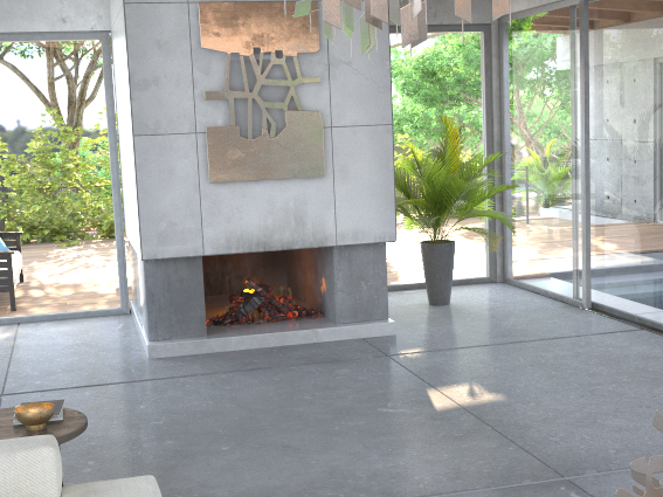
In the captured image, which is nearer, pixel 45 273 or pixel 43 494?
pixel 43 494

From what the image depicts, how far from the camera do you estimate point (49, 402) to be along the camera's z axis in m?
5.02

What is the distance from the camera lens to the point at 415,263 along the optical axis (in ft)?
35.3

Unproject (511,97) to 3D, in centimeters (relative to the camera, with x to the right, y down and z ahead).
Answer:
(182, -152, 1046)

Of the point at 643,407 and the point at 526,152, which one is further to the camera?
the point at 526,152

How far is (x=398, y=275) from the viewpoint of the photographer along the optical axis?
35.2 feet

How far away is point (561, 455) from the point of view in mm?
5308

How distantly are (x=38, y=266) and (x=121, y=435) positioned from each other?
4.21 metres

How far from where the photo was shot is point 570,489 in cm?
482

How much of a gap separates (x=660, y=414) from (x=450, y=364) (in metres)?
4.29

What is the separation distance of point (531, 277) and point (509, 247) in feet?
1.93

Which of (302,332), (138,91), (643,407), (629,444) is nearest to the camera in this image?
(629,444)

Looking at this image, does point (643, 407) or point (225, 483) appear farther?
point (643, 407)

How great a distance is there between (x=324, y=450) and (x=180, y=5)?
3.82 m

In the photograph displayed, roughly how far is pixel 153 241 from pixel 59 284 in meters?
2.35

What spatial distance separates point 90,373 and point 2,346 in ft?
4.92

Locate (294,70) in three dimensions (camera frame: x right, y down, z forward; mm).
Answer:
(-287, -1369, 8027)

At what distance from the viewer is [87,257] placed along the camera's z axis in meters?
9.92

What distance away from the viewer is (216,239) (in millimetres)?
8045

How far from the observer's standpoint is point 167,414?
642 centimetres

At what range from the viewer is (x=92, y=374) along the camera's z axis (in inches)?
298

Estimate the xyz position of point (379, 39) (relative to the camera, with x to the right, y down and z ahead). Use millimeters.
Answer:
(379, -1648, 8202)

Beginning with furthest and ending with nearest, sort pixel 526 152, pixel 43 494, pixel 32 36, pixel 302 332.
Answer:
pixel 526 152 > pixel 32 36 > pixel 302 332 > pixel 43 494
